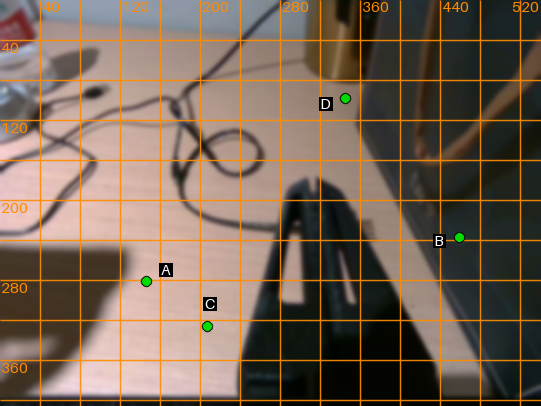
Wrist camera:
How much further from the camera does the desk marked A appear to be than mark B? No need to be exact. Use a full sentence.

With mark B set to zero depth, the desk marked A sits at 45 mm.

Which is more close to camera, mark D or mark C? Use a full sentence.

In this photo, of mark D and mark C, the one closer to the camera is mark C.

